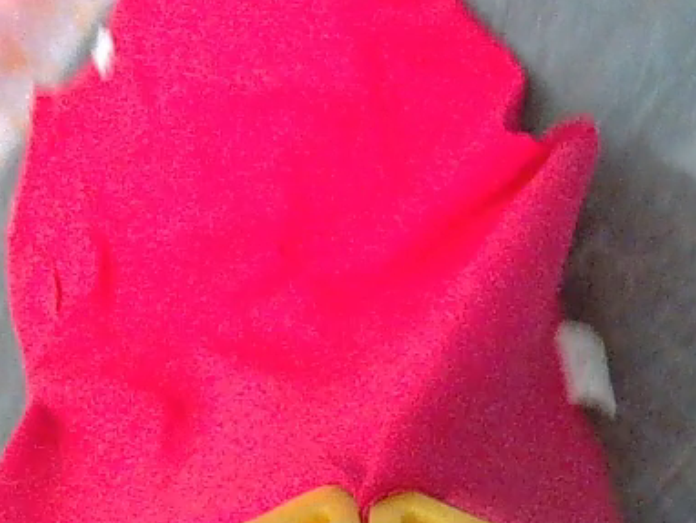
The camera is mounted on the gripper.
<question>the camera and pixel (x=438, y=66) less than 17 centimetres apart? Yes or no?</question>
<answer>No.</answer>
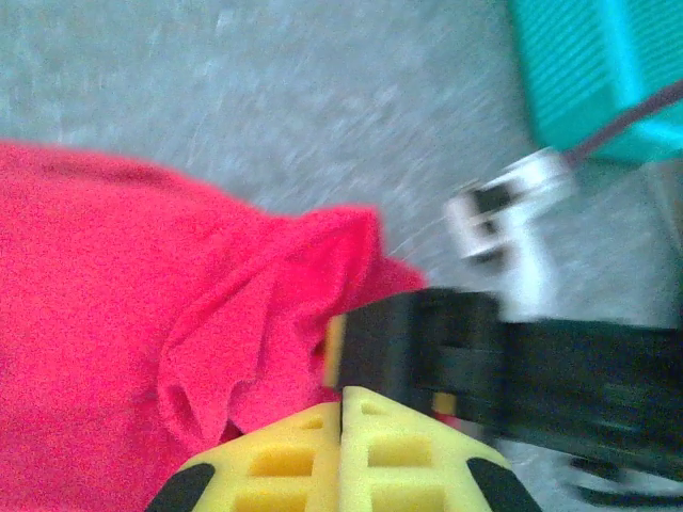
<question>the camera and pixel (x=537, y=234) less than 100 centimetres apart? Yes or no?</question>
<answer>Yes.</answer>
